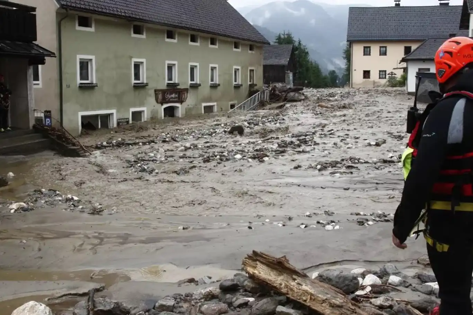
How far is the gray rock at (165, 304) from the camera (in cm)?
460.2
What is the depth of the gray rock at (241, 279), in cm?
497.3
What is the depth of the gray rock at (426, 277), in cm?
503.1
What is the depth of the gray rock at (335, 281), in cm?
457.8
